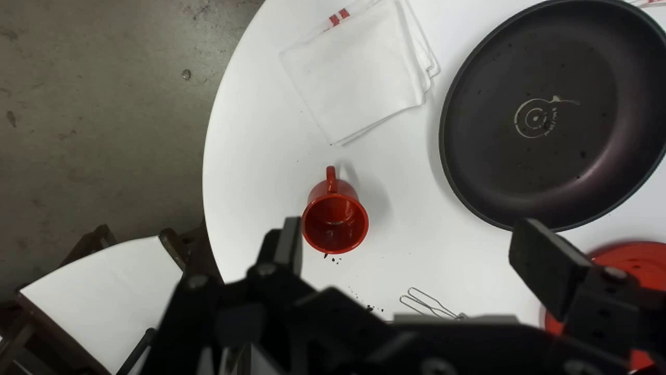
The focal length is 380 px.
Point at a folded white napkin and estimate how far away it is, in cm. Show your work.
Location: (358, 78)
Edges: (300, 96), (423, 34)
Span in pixels = √((423 − 300)² + (96 − 34)²) = 138 px
Actual span ≈ 18.0 cm
Distance = focal length × actual span / span in pixels = 380 × 18.0 / 138 = 49.6 cm
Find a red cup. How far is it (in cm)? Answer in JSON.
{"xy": [335, 224], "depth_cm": 58.6}
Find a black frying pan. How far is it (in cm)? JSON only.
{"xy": [551, 115], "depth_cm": 54.6}
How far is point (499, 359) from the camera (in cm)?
8.5
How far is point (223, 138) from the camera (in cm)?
55.6
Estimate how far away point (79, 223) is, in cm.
136.8
